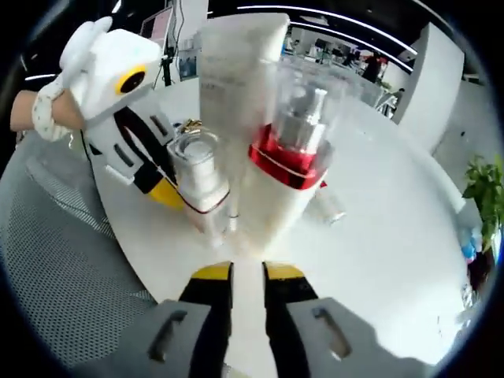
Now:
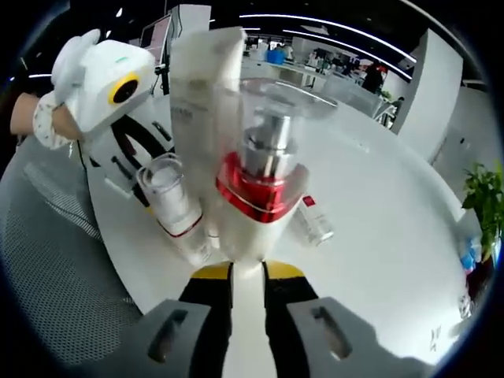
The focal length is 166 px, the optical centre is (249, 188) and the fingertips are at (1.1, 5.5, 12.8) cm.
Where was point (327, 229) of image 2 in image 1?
[340, 209]
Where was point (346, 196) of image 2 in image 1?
[353, 181]
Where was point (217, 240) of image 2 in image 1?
[236, 221]
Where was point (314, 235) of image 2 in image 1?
[327, 215]
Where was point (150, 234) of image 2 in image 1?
[164, 220]
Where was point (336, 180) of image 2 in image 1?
[344, 166]
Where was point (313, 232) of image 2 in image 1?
[326, 212]
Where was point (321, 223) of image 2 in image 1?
[334, 203]
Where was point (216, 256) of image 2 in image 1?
[231, 240]
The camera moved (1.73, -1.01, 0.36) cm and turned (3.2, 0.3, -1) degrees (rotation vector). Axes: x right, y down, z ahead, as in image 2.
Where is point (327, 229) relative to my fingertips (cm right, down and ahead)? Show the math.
Same point in image 1: (340, 209)
Lens distortion: too large to triangulate
Depth ≈ 17.1 cm
Right of the camera ≈ 9.1 cm
Down from the camera ≈ 4.8 cm
Offset = (right, down, depth) - fingertips = (9.1, 4.8, 17.1) - (1.1, 5.5, 12.8) = (8.0, -0.7, 4.3) cm
Would closing now pinch that exact spot? no
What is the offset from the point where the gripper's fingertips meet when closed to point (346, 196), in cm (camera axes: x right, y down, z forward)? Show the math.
Same point in image 1: (353, 181)
Lens distortion: too large to triangulate
Depth ≈ 25.1 cm
Right of the camera ≈ 16.8 cm
Down from the camera ≈ 1.5 cm
Offset = (right, down, depth) - fingertips = (16.8, 1.5, 25.1) - (1.1, 5.5, 12.8) = (15.7, -4.0, 12.3) cm
Would closing now pinch that exact spot? no
